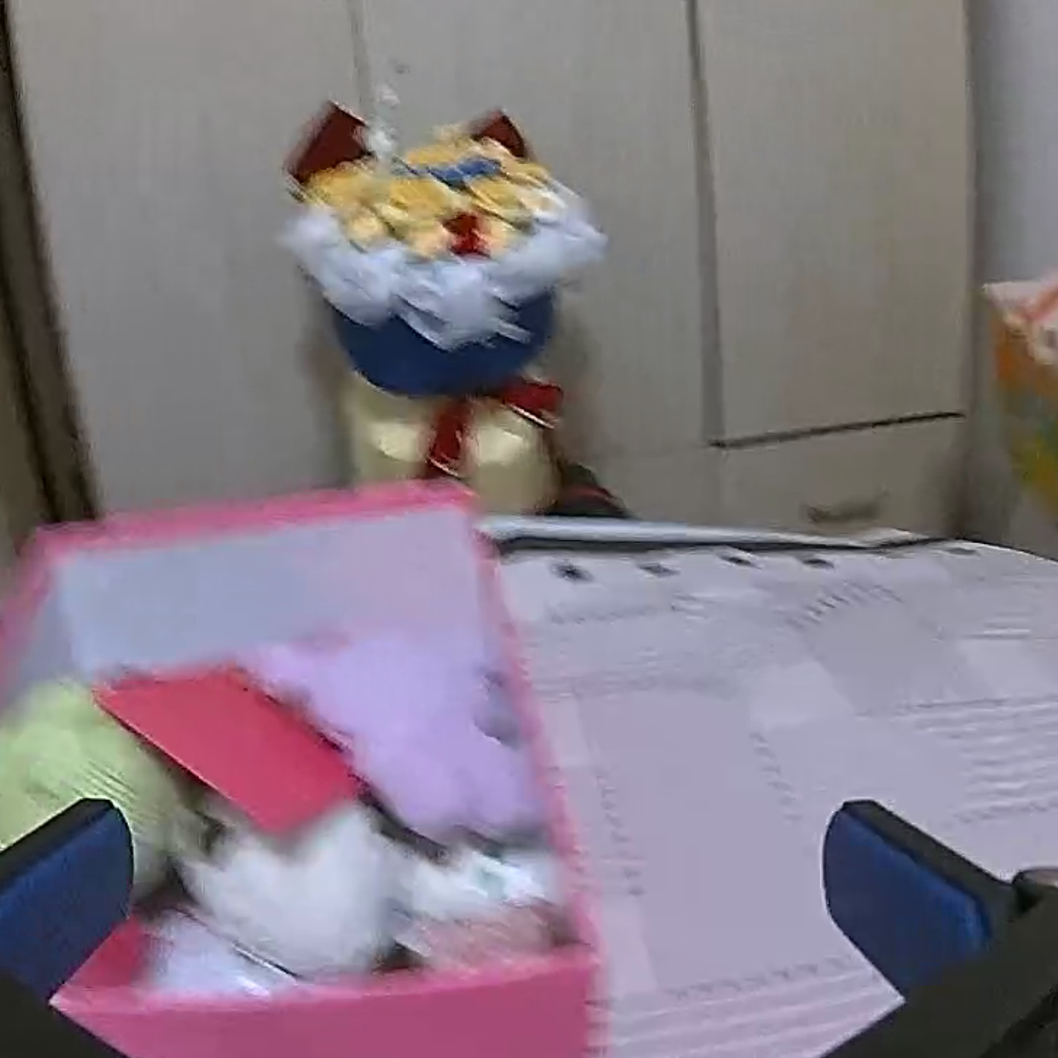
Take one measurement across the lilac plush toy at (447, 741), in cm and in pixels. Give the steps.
True size ~ 10.4 cm
Endpoints: (343, 638), (536, 829)
Apparent size = sqrt((536 - 343)**2 + (829 - 638)**2) = 272 px
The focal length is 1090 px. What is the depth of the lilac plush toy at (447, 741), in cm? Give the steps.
Distance = focal length * true size / apparent size = 1090 * 10.4 / 272 = 41.7 cm
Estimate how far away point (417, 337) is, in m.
0.871
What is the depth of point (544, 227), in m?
0.866
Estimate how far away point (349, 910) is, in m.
0.358
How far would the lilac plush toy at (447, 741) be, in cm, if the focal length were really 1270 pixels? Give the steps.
Distance = focal length * true size / apparent size = 1270 * 10.4 / 272 = 48.6 cm
